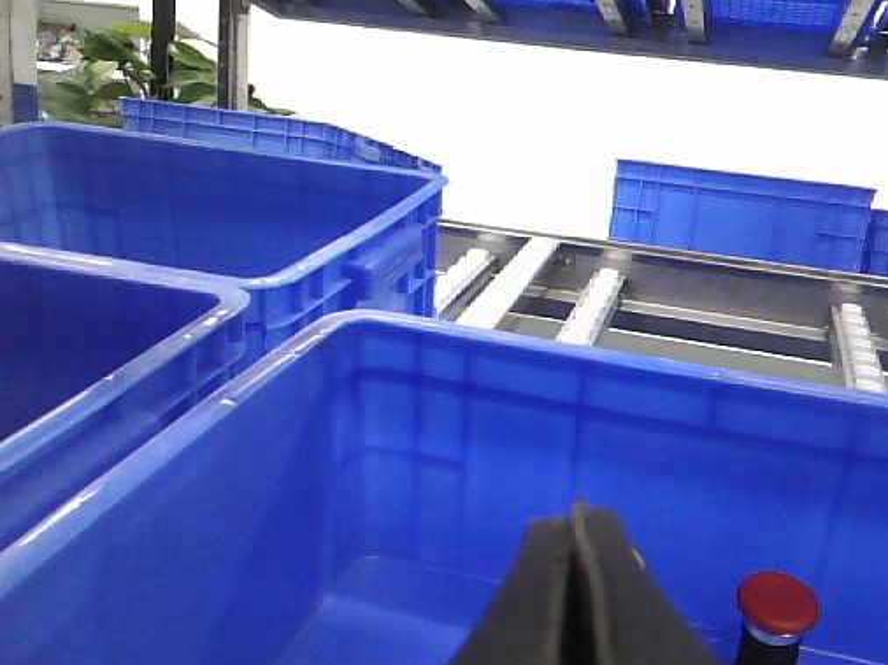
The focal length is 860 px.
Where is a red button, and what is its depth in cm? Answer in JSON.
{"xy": [778, 600], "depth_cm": 41.4}
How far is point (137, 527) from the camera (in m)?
0.33
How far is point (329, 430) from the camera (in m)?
0.47
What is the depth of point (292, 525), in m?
0.45
